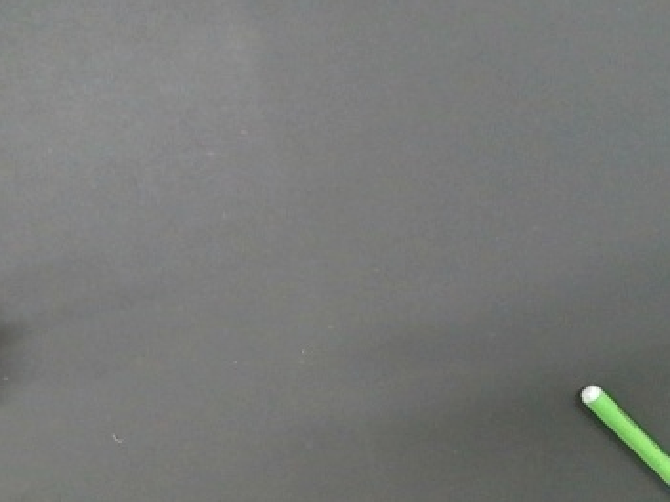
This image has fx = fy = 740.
What is the distance between the camera and the spot at pixel column 289, row 462 (mm)? Return JSON.
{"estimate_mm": 551}
how far away is the spot at pixel column 209, row 388 from the camera in this shot
Measure in mm. Return JSON.
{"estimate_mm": 543}
Quick one: depth of the spot at pixel column 165, row 212 (mm)? Return JSON.
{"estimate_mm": 527}
Could you tell me how far apart the spot at pixel column 628, row 292 and the spot at pixel column 325, row 100 really are (mm)? Return JSON.
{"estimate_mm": 258}
